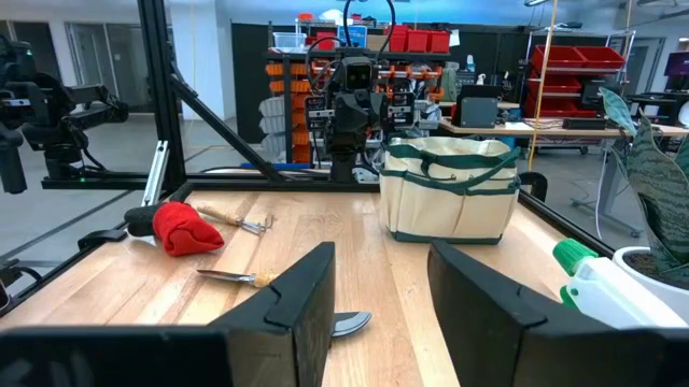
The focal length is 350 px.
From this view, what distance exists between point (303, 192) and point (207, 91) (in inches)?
186.64

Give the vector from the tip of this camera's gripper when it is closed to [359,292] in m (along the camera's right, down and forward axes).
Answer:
(0.004, 0.095, 0.302)

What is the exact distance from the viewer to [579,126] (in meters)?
2.281

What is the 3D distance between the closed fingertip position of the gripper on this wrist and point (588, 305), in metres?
0.117

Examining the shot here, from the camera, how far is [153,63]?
66.5 centimetres

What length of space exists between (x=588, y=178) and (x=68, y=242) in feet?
15.281

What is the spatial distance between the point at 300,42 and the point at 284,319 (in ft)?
9.634

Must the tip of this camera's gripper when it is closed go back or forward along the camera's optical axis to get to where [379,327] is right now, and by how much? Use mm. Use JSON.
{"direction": "forward", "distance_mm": 246}

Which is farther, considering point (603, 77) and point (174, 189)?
point (603, 77)

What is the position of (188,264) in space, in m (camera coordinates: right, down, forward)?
(-0.209, 0.091, 0.462)

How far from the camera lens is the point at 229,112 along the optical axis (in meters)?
4.940

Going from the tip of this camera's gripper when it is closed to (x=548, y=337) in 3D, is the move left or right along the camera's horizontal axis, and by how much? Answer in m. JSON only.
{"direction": "right", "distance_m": 0.020}

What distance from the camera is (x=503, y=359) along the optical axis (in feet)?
0.211

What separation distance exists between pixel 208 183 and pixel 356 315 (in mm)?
528

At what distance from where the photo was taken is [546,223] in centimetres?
61.2

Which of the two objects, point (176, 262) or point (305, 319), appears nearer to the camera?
point (305, 319)

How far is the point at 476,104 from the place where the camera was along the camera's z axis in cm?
215.2

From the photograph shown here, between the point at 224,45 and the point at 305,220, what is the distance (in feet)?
15.879

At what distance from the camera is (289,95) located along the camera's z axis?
8.577ft

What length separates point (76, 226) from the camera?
8.353ft

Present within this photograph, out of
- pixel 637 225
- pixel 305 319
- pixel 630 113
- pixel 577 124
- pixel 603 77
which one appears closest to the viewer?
pixel 305 319

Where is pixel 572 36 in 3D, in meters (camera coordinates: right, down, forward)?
(2.798, -1.996, 4.286)

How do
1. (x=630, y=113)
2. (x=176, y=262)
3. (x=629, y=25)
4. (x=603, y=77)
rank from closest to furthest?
1. (x=630, y=113)
2. (x=176, y=262)
3. (x=603, y=77)
4. (x=629, y=25)

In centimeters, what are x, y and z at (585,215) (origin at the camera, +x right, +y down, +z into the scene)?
(192.2, 15.2, 279.0)

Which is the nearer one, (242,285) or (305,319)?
(305,319)

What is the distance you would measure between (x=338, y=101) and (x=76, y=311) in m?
0.429

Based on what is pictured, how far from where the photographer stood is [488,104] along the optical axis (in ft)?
7.110
